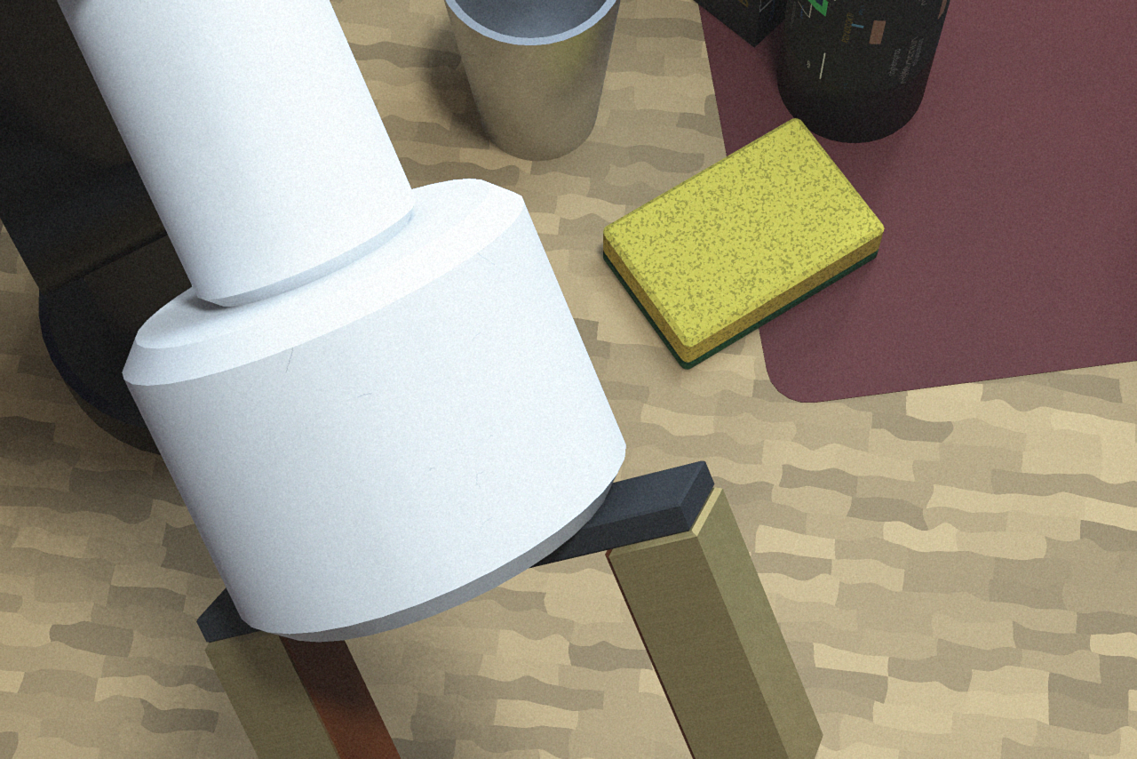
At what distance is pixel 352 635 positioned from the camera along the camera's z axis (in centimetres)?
38.9

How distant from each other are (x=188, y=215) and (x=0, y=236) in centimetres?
47.5

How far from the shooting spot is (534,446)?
0.383m

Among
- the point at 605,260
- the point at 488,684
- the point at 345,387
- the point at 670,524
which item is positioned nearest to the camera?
the point at 345,387

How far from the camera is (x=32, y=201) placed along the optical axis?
0.620 metres

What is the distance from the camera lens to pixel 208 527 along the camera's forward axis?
0.394m

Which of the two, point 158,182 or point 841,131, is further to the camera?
point 841,131

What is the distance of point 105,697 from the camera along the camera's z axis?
0.757 m

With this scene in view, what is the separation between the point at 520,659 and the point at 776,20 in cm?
28.4

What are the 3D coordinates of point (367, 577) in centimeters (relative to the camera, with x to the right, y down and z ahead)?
(-3.6, 3.5, 37.8)

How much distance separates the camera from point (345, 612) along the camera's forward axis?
382 millimetres

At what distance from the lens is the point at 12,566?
0.777 metres

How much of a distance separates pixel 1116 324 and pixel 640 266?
0.185 m

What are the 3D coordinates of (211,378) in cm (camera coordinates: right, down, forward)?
(-6.3, 0.0, 37.1)

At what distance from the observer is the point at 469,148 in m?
0.844

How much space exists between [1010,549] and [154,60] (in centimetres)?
48.3

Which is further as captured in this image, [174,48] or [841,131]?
[841,131]
